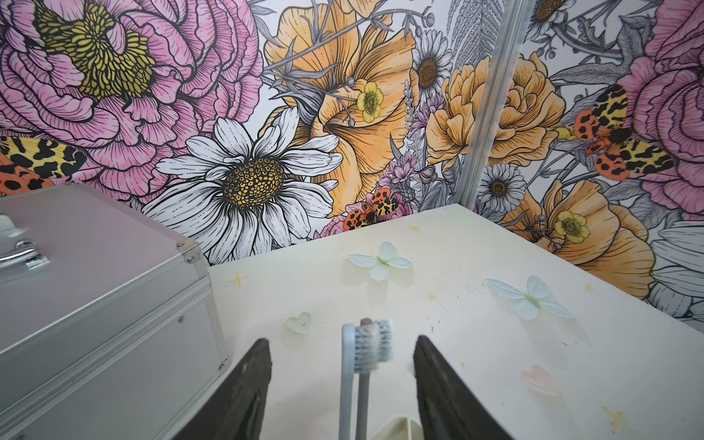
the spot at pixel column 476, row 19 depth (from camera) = 20.0 inches
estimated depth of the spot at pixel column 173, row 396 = 9.0 inches
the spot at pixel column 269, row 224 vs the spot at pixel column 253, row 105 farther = the spot at pixel column 269, row 224
